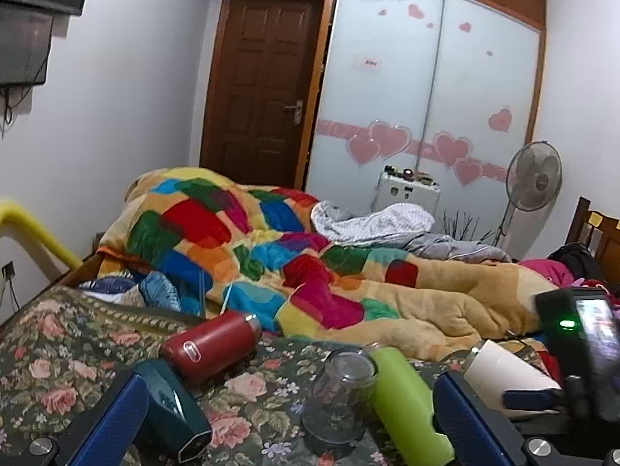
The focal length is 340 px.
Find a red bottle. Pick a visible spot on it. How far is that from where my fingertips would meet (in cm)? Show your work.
Where the fingertips would meet: at (289, 366), depth ≈ 13.1 cm
Red bottle: at (210, 344), depth ≈ 36.7 cm
Ahead = object depth - fingertip depth = 36.7 - 13.1 = 23.6 cm
Right of the fingertips ≈ -8.9 cm
Down from the fingertips ≈ 4.0 cm
Straight-line distance = √(ahead² + right² + down²) = √(23.6² + (-8.9)² + 4.0²) = 25.5 cm
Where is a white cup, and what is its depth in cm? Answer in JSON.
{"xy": [506, 372], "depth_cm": 33.1}
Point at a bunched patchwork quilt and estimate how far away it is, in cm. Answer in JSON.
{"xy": [290, 257], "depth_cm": 88.0}
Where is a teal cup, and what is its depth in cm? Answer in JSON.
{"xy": [173, 410], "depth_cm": 27.1}
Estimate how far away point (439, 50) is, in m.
1.70
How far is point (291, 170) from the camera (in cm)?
278.0
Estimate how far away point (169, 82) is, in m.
2.05
